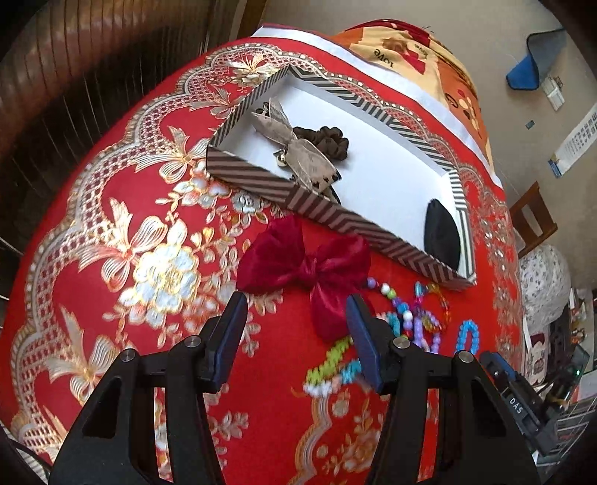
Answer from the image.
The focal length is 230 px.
is the striped box seen at column 262, row 182 more distant from the lens than the brown scrunchie seen at column 328, row 140
Return a boolean. -> false
Pixel column 306, row 126 or the beige bow seen at column 299, row 156: which one is farther away from the camera? Use a full sentence. -> Between the beige bow seen at column 299, row 156 and pixel column 306, row 126, the one that lies farther from the camera is pixel column 306, row 126.
Depth to pixel column 362, row 75, please. Use inches. Use a full sentence. -> By my estimate, pixel column 362, row 75 is 12.9 inches from the camera.
Which one's nearer, pixel column 211, row 375 or the black pouch seen at column 440, row 234? Use a full sentence. -> Pixel column 211, row 375 and the black pouch seen at column 440, row 234 differ in depth, and the closer of them is pixel column 211, row 375.
Depth order question: does pixel column 431, row 277 come after pixel column 372, row 399 going away from the camera? Return a boolean. -> true
How far does the dark red velvet bow seen at column 310, row 268 lie from the point of view of this shot? Use inches. Use a full sentence. -> From the viewpoint of this photo, the dark red velvet bow seen at column 310, row 268 is 6.6 inches away.
